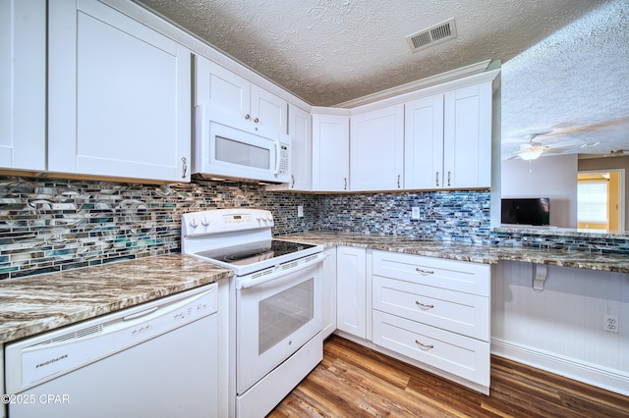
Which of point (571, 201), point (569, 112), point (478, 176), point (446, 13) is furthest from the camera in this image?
point (571, 201)

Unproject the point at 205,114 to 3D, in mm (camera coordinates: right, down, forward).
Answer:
(-644, -563, 1377)

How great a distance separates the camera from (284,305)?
4.83ft

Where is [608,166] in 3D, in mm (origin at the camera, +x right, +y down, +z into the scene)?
(6014, -873, 4742)

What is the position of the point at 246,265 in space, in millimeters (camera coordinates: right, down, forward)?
(-359, 297, 1219)

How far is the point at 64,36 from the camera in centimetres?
93

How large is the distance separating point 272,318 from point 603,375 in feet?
7.35

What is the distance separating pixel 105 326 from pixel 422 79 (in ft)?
8.71

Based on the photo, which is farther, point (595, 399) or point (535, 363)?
point (535, 363)

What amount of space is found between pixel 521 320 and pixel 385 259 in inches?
46.1

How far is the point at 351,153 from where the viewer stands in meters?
2.36

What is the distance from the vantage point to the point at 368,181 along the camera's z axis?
2.24 m

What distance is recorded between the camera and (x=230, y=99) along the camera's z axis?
1.56 meters

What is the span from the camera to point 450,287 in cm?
157

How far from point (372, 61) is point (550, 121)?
112 inches

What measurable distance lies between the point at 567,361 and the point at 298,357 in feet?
6.32

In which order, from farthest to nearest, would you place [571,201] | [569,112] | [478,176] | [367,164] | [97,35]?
1. [571,201]
2. [569,112]
3. [367,164]
4. [478,176]
5. [97,35]

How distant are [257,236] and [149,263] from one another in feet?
2.73

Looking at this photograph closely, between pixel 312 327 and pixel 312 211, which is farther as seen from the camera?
pixel 312 211

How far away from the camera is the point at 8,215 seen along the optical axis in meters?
1.01

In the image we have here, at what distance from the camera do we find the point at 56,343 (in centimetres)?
67

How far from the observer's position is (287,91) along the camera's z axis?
199cm

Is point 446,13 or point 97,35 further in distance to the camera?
point 446,13
